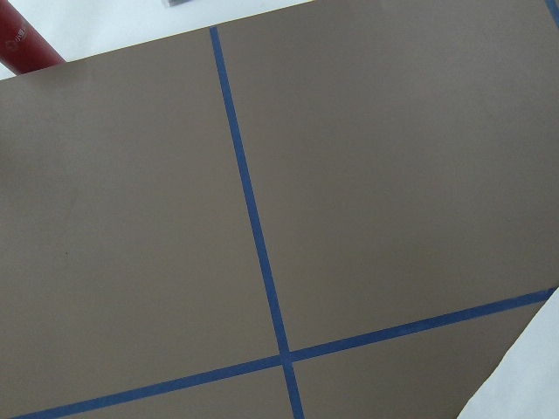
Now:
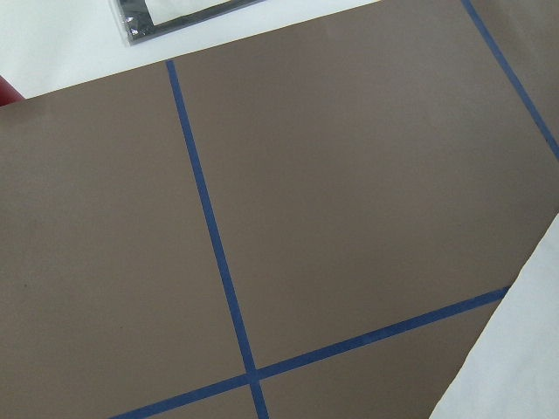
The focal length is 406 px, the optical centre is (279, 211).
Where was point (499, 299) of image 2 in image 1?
[542, 301]
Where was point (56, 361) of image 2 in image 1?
[96, 329]
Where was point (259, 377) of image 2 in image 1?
[293, 359]
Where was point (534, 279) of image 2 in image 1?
out of view
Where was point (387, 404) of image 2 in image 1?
[418, 396]
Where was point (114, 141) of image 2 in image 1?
[155, 112]
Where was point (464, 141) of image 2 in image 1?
[521, 131]
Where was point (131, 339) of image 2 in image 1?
[168, 312]
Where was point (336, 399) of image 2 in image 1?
[368, 387]
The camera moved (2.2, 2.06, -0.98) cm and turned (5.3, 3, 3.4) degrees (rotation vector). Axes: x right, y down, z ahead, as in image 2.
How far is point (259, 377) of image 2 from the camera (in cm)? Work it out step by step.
Same point in image 1: (293, 359)
Lens distortion: small
Without the rotation = (293, 359) rotated by (-5.3, -3, -3.4) degrees = (282, 402)
Shift in y = 402 − 377 = 25 px
Pixels from centre = 402 − 211 = 191 px
Depth = (focal length × move down − pixels from centre × move ahead) ÷ shift = (406 × 2.06 − 191 × (-0.98)) ÷ 25 = (836.36 − (-187.18)) ÷ 25 = 1023.54 ÷ 25 = 40.9 cm
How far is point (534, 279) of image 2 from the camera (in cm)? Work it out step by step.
Same point in image 1: out of view, so can't triangulate
Depth ≈ 41.9 cm
